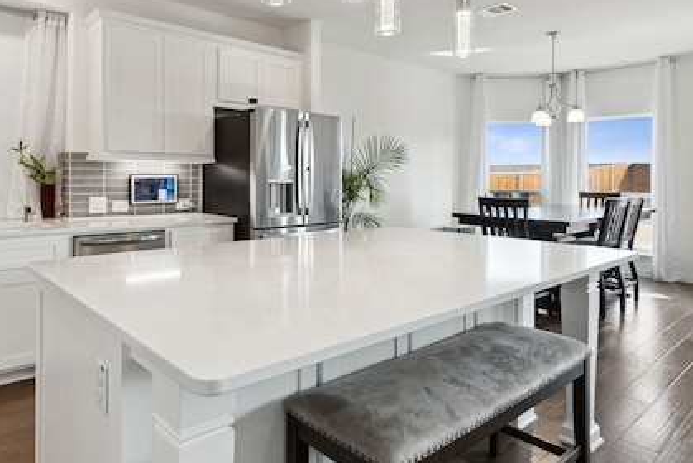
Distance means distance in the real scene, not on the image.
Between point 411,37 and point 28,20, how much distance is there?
136 inches

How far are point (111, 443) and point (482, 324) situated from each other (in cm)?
148

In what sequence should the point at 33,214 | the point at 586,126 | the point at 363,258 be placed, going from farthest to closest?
the point at 586,126 > the point at 33,214 > the point at 363,258

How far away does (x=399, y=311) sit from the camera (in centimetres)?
123

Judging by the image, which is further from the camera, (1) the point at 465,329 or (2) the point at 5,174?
(2) the point at 5,174

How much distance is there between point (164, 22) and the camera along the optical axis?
364cm

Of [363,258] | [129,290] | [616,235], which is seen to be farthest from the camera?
[616,235]

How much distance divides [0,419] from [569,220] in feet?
13.4

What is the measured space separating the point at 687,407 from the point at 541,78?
5.31 m

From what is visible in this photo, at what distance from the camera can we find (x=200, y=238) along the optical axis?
3520 millimetres

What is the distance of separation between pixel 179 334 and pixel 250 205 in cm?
271

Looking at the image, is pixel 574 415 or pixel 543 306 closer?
pixel 574 415

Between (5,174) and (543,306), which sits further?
(543,306)

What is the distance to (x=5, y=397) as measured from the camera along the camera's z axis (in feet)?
8.84

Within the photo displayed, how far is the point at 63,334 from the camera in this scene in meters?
1.45

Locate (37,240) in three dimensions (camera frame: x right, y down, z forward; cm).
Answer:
(-184, 5, 280)

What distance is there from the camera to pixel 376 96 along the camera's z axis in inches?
229

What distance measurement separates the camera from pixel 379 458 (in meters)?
1.23

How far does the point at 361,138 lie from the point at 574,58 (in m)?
2.77

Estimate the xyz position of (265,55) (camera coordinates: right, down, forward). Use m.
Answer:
(-0.72, -1.56, 4.16)

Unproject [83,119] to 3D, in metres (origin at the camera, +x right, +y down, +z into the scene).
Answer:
(-1.92, -0.81, 3.38)

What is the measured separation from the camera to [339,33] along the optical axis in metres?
4.83

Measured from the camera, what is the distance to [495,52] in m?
5.65
